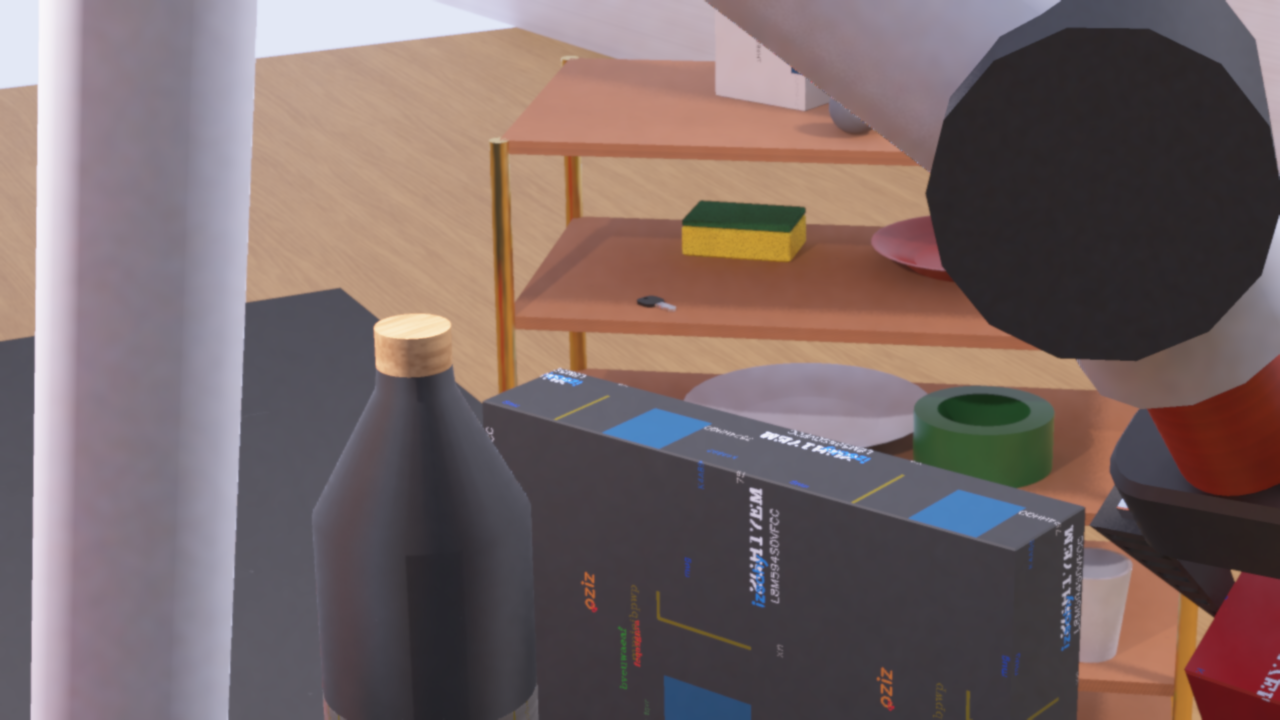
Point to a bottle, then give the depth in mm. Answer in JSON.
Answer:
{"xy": [423, 552], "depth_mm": 1028}

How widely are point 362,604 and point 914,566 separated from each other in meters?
0.257

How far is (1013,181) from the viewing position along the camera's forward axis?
27.54 inches

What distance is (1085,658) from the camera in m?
2.159

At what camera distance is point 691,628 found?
1255 mm

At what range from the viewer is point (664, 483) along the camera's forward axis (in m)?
1.241

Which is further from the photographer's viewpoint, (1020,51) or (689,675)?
(689,675)

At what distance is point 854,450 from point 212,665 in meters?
0.389

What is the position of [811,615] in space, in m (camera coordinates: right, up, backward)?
(0.078, -0.116, -1.205)

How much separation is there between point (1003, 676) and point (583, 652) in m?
0.246

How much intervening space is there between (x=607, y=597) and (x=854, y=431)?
0.985m

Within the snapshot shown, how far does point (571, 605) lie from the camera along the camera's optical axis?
4.275 ft

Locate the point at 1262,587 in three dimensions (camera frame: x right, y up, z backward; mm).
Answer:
(204, -75, -871)

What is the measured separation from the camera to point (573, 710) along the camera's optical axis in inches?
52.07

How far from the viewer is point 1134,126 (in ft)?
2.260

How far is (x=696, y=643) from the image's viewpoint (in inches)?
49.44

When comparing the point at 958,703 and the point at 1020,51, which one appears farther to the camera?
the point at 958,703

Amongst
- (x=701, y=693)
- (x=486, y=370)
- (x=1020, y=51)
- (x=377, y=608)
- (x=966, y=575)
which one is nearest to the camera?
(x=1020, y=51)
